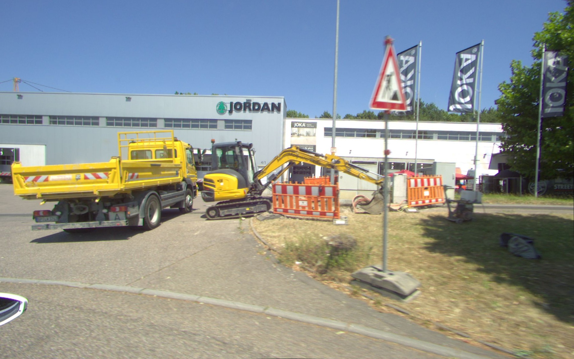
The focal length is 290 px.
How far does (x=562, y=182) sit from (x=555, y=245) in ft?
49.2

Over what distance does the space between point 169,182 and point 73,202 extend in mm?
2716

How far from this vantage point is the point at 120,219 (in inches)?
286

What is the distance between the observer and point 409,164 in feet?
127

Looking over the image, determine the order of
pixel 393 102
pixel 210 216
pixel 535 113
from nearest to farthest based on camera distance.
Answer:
pixel 393 102, pixel 210 216, pixel 535 113

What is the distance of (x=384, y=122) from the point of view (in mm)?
39517

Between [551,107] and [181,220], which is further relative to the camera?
[551,107]

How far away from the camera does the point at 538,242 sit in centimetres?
563

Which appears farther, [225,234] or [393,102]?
[225,234]

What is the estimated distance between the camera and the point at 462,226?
7435 mm

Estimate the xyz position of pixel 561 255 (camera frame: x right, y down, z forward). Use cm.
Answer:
(464, 115, 497)

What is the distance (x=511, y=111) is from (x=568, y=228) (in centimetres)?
1155

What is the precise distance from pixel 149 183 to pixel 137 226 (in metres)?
1.17

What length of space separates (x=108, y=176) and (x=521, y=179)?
19.8m

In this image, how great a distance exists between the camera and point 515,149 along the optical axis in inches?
671

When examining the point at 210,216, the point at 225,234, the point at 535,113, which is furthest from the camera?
the point at 535,113

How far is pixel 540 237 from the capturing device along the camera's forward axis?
6.33m

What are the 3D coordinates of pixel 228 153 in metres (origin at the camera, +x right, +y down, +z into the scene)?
(-2.03, -1.04, 10.08)

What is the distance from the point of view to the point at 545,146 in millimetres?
14863

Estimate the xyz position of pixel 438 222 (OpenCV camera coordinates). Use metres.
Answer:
(4.08, 0.97, 7.92)

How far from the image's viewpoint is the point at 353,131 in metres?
45.1

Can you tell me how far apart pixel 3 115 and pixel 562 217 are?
6514 centimetres
